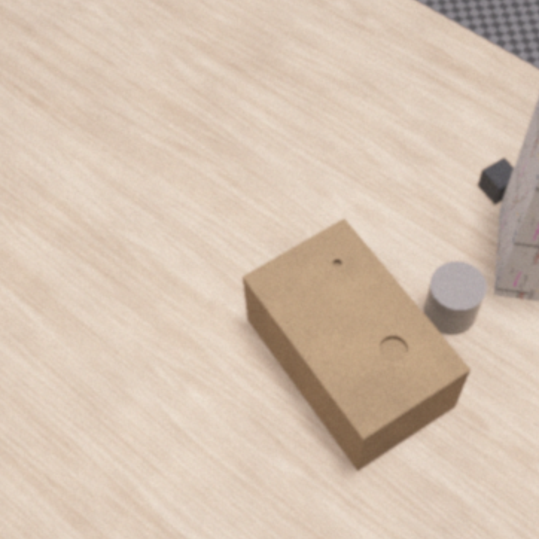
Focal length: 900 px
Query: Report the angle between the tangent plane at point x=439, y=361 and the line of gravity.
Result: 90°.
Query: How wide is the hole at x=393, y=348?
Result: 2 cm.
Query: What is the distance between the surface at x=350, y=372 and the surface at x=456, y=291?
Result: 13 cm.
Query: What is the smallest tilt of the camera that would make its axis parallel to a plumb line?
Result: 31°.
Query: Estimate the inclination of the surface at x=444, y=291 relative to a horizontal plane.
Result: 0°.
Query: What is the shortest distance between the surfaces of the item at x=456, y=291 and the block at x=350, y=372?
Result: 3 cm.
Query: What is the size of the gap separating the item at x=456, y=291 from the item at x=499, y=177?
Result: 10 cm.
